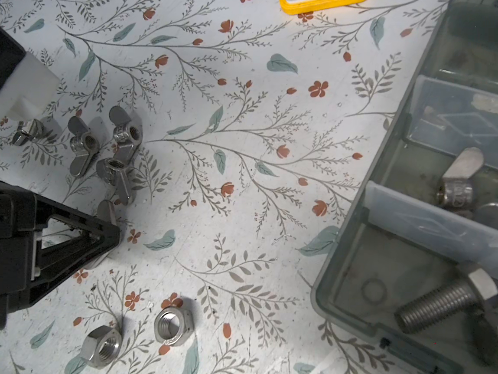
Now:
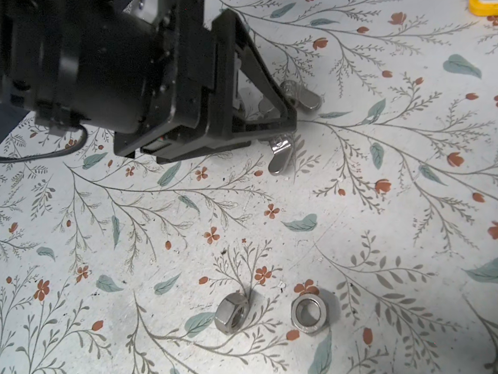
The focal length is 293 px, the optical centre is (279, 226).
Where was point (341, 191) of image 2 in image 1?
[193, 202]
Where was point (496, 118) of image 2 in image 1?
[311, 107]
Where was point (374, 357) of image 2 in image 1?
[234, 348]
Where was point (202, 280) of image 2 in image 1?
[76, 321]
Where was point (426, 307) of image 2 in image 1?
[271, 290]
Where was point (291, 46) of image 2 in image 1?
[135, 68]
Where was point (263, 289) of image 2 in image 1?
[134, 314]
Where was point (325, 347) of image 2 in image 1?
[193, 351]
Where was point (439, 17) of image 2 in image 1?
[260, 20]
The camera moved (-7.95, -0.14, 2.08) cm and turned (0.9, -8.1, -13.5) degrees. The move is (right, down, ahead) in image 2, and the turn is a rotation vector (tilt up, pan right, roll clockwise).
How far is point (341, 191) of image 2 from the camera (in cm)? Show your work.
In image 1: (193, 202)
Lens distortion: small
Without the rotation = (193, 202) rotated by (-0.9, 8.1, 13.5) degrees = (243, 193)
Shift in x = 243 - 341 = -98 px
Pixels from centre = 243 - 279 = -36 px
Depth = (focal length * move right - pixels from centre * move ahead) / shift = (293 * (-7.95) - (-36) * 2.08) / (-98) = (-2329.35 - (-74.88)) / (-98) = -2254.47 / (-98) = 23.0 cm
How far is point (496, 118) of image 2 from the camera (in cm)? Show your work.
In image 1: (311, 107)
Lens distortion: small, but non-square pixels can throw off triangulation
Depth: about 21.5 cm
